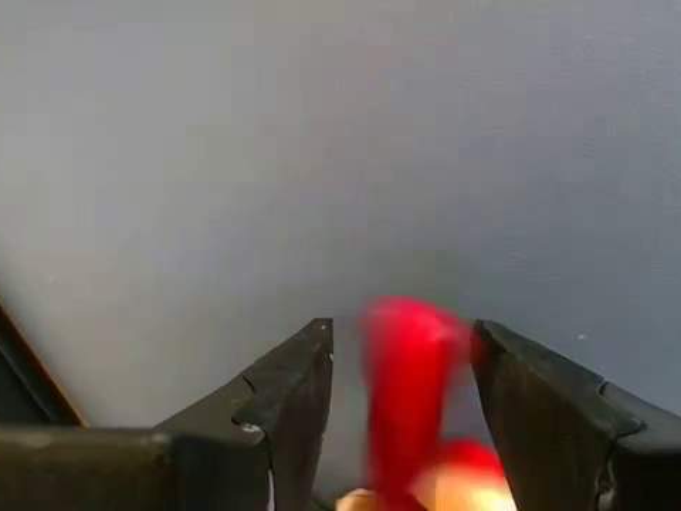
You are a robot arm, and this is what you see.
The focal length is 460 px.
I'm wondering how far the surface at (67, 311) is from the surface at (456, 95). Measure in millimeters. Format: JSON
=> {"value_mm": 121}
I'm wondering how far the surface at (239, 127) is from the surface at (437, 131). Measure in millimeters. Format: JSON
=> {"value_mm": 44}
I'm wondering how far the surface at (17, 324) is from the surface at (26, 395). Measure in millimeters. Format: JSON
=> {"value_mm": 22}
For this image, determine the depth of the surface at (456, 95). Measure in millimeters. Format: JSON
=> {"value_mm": 94}
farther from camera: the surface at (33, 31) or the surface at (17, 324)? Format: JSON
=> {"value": "surface at (17, 324)"}
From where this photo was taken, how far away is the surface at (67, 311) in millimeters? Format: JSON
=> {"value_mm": 134}
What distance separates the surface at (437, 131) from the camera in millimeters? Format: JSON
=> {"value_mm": 96}
